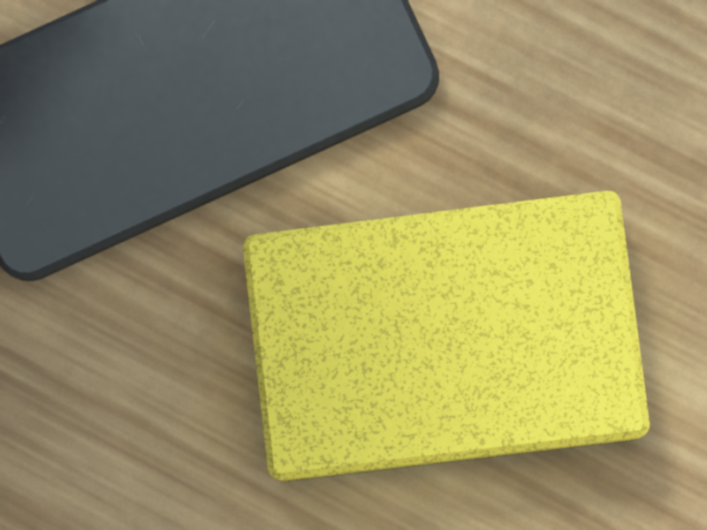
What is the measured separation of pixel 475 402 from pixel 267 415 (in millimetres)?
60

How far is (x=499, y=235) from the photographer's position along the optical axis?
0.734 m

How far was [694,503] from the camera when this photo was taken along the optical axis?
2.454ft

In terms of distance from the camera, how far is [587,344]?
0.729 meters

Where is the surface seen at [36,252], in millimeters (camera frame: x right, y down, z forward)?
(-94, -4, 759)

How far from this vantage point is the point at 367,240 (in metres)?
0.736

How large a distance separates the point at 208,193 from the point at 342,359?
67 mm

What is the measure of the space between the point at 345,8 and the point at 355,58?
16 mm

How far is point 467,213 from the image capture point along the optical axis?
2.412 ft

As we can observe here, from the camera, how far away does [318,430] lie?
28.77 inches

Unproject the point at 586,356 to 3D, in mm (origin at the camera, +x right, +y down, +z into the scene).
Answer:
(66, 26, 729)

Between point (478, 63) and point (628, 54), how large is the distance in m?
0.045

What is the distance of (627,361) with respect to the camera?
2.388 ft

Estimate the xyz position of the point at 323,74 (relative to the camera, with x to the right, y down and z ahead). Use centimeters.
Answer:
(-0.9, -5.7, 75.9)

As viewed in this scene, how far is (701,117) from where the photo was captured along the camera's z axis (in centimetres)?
76.0

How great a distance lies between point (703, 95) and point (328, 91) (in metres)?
0.112

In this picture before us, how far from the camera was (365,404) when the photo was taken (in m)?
0.731

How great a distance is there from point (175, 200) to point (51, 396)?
69mm
